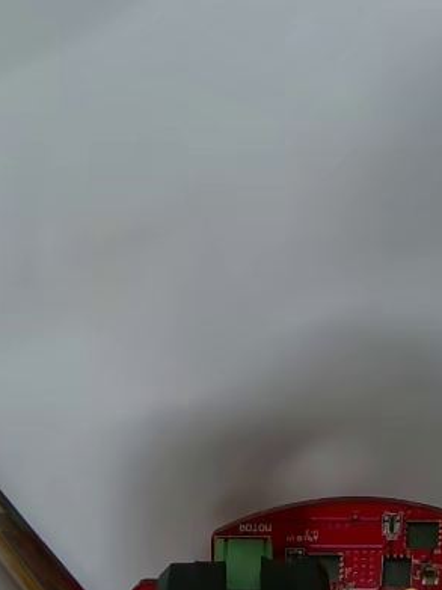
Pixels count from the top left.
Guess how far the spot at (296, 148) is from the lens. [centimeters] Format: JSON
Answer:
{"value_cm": 12.1}
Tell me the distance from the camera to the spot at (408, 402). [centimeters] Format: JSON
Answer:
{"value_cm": 13.3}
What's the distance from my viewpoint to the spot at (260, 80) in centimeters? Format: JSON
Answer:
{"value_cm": 11.9}
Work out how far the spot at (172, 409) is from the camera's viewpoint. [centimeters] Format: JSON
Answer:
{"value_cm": 13.2}
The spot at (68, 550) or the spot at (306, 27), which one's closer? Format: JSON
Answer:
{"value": "spot at (306, 27)"}
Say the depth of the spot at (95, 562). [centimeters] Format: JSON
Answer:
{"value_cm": 13.9}
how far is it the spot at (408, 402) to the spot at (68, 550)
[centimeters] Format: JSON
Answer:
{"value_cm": 8.5}
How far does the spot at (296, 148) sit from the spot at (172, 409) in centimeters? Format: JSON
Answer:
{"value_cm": 6.2}
